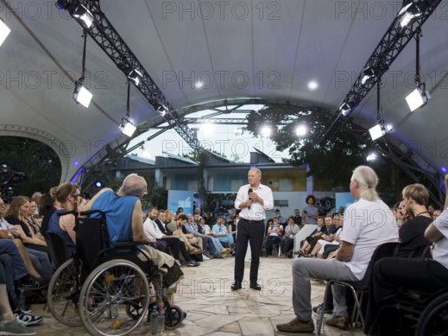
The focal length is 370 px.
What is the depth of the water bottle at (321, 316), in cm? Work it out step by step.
Edge pixels: (320, 303), (320, 333)
Actual size ≈ 21.0 cm
Size in the image = 333 - 303 = 30 px
Depth = focal length · actual size / size in the image = 370 · 21.0 / 30 = 259.0 cm
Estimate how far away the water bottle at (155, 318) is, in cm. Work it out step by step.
Edge pixels: (156, 304), (156, 334)
Actual size ≈ 19.5 cm
Size in the image = 334 - 304 = 30 px
Depth = focal length · actual size / size in the image = 370 · 19.5 / 30 = 240.5 cm
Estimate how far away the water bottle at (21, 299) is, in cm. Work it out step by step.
Edge pixels: (21, 289), (22, 310)
Actual size ≈ 15.8 cm
Size in the image = √((22 - 21)² + (310 - 289)²) = 21 px
Depth = focal length · actual size / size in the image = 370 · 15.8 / 21 = 278.4 cm
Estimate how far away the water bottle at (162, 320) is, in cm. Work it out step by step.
Edge pixels: (161, 308), (161, 332)
Actual size ≈ 15.9 cm
Size in the image = 332 - 308 = 24 px
Depth = focal length · actual size / size in the image = 370 · 15.9 / 24 = 245.1 cm
